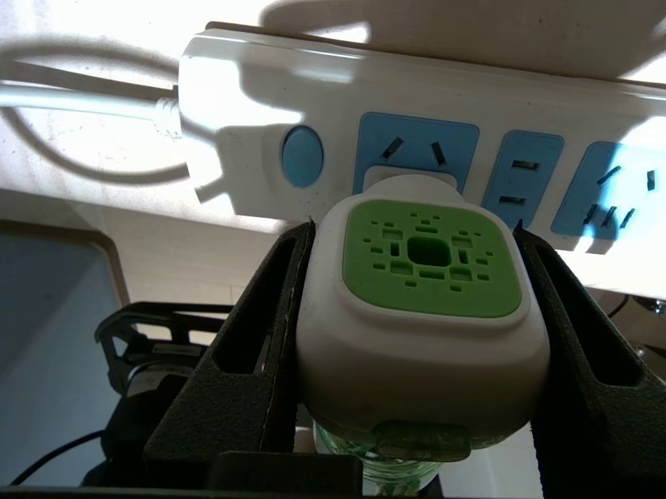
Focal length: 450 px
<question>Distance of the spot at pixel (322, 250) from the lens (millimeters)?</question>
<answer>Maybe 94 millimeters.</answer>
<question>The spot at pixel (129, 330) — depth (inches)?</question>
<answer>About 15.3 inches from the camera.</answer>
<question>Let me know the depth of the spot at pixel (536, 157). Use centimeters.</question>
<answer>Approximately 13.5 centimeters.</answer>
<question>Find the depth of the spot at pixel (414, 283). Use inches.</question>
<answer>Looks like 3.2 inches.</answer>
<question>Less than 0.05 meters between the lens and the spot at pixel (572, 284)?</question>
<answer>nope</answer>
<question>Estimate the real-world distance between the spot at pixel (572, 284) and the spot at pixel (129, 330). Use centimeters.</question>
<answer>It's about 37.6 centimeters.</answer>
